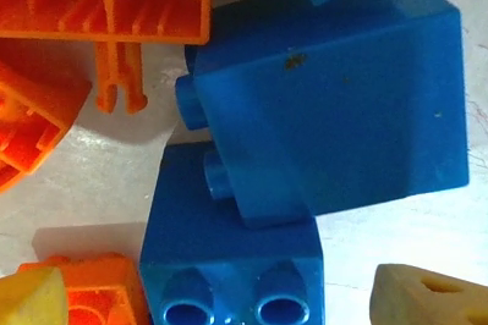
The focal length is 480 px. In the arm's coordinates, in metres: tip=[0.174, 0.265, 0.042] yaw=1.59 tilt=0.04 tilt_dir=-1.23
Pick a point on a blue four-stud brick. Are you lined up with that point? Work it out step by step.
Blue four-stud brick: at (234, 304)
Going straight down, the gripper lands at: (217, 292)
Gap right in the picture: about 0.003 m
Gap up in the picture: about 0.004 m
Picture right, in the arm's axes = (cos(yaw), sin(yaw)) = (cos(1.59), sin(1.59)) = (-0.019, 1.000)
Picture up, in the arm's axes = (-sin(yaw), cos(yaw)) = (-1.000, -0.019)
Move = gap right * picture right + gap up * picture up = 0.003 * (-0.019, 1.000) + 0.004 * (-1.000, -0.019) = (-0.004, 0.003) m
New position = tip + move = (0.174, 0.265) + (-0.004, 0.003) = (0.170, 0.268) m
Length of the move = sqrt((-0.004)^2 + 0.003^2) = 0.005 m
Lined up (within 0.02 m)? 0.005 < 0.02, so yes
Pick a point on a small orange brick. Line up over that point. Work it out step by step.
Small orange brick: at (104, 304)
Going straight down, the gripper lands at: (217, 292)
Gap right in the picture: about -0.032 m
Gap up in the picture: about -0.031 m
Picture right, in the arm's axes = (cos(yaw), sin(yaw)) = (cos(1.59), sin(1.59)) = (-0.019, 1.000)
Picture up, in the arm's axes = (-sin(yaw), cos(yaw)) = (-1.000, -0.019)
Move = gap right * picture right + gap up * picture up = -0.032 * (-0.019, 1.000) + (-0.031) * (-1.000, -0.019) = (0.032, -0.031) m
New position = tip + move = (0.174, 0.265) + (0.032, -0.031) = (0.206, 0.234) m
Length of the move = sqrt(0.032^2 + (-0.031)^2) = 0.045 m
Already lined up (within 0.02 m)? 0.045 >= 0.02, so no
